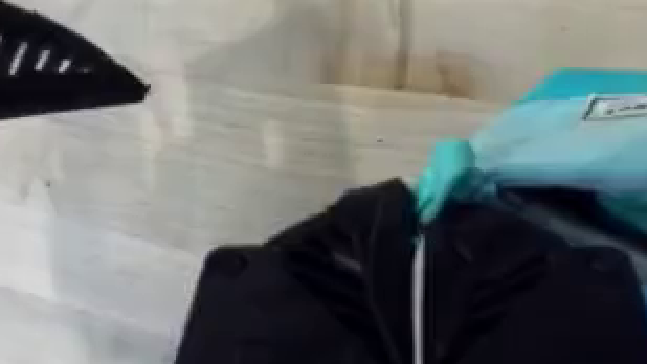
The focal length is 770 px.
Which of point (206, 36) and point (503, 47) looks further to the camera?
point (206, 36)

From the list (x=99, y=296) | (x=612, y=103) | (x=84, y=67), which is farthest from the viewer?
(x=99, y=296)

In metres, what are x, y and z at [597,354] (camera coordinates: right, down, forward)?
(0.045, 0.028, 0.122)

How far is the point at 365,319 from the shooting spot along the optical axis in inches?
5.28

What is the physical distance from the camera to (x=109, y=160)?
424mm

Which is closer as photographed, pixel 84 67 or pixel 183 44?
pixel 84 67

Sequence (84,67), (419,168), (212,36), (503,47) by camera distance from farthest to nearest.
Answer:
(212,36), (419,168), (503,47), (84,67)

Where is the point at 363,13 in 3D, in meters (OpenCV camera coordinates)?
(0.018, -0.075, 0.336)

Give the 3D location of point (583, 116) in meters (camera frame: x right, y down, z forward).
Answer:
(0.081, -0.021, 0.232)

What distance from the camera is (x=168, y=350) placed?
397 mm

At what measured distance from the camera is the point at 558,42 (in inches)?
11.29

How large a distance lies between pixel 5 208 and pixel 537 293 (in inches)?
15.80

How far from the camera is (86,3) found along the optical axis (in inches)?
17.14

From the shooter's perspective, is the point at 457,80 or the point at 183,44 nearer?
the point at 457,80

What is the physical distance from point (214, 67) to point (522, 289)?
10.70 inches

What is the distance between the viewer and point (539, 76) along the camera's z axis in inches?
11.44

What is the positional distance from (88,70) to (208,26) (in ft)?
0.453

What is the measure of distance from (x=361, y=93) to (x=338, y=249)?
0.190 meters

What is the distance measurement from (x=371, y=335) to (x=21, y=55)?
165mm

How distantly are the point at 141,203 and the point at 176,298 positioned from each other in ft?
0.175

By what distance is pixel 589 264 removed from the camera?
14.1 cm

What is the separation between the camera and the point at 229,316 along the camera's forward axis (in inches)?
5.42

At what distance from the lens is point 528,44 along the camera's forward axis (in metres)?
0.293
